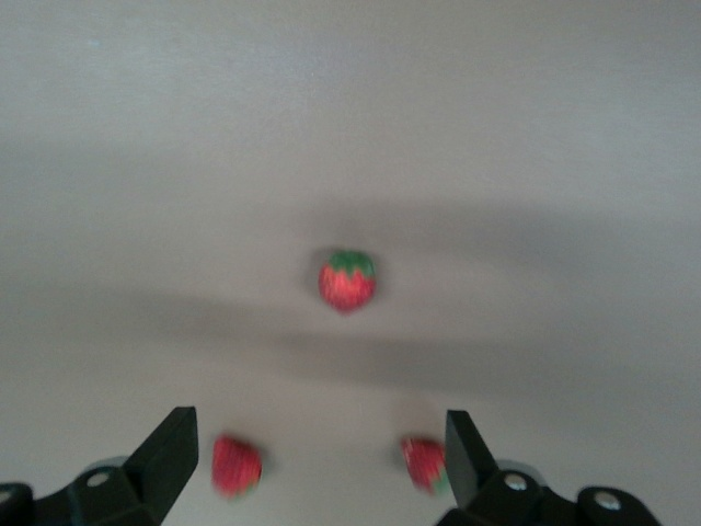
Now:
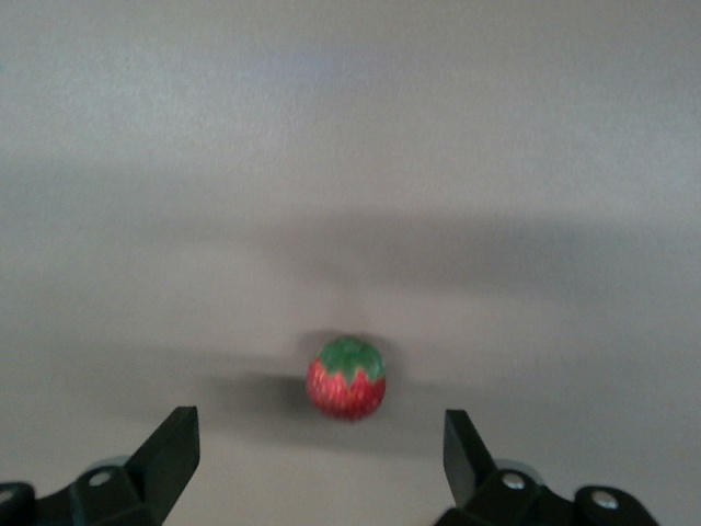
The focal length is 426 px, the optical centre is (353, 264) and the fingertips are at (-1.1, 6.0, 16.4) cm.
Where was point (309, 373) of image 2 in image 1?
[320, 275]
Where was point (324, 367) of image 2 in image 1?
[332, 267]
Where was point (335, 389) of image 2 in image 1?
[339, 282]
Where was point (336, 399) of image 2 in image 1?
[340, 290]
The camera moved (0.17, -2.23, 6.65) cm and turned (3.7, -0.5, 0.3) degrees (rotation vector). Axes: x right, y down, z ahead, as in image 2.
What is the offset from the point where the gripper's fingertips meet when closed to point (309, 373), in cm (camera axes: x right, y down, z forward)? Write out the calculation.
Match in image 1: (320, 275)
Lens distortion: small
Without the rotation = (320, 275) rotated by (-3.7, 0.5, -0.3) degrees = (324, 303)
Parallax in y = 303 - 373 = -70 px
Pixels from centre = 303 - 264 = 39 px
Depth = (focal length × move down - pixels from centre × move ahead) / parallax = (426 × (-2.23) - 39 × 6.65) / (-70) = (-949.98 - 259.35) / (-70) = -1209.33 / (-70) = 17.3 cm
Right of the camera = (x - centre x) × depth / focal length = (309 - 353) × 17.3 / 426 = -1.8 cm
Down from the camera = (y - centre y) × depth / focal length = (373 - 264) × 17.3 / 426 = 4.4 cm
Offset = (right, down, depth) - fingertips = (-1.8, 4.4, 17.3) - (-1.1, 6.0, 16.4) = (-0.7, -1.6, 0.9) cm
Between the fingers? maybe
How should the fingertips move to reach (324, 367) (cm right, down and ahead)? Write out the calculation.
Match in image 1: (332, 267)
Lens distortion: small
Without the rotation = (332, 267) rotated by (-3.7, 0.5, -0.3) degrees = (336, 295)
Parallax in y = 295 - 367 = -72 px
Pixels from centre = 295 - 264 = 31 px
Depth = (focal length × move down - pixels from centre × move ahead) / parallax = (426 × (-2.23) - 31 × 6.65) / (-72) = (-949.98 - 206.15) / (-72) = -1156.13 / (-72) = 16.1 cm
Right of the camera = (x - centre x) × depth / focal length = (324 - 353) × 16.1 / 426 = -1.1 cm
Down from the camera = (y - centre y) × depth / focal length = (367 - 264) × 16.1 / 426 = 3.9 cm
Offset = (right, down, depth) - fingertips = (-1.1, 3.9, 16.1) - (-1.1, 6.0, 16.4) = (0.0, -2.1, -0.3) cm
Between the fingers? no
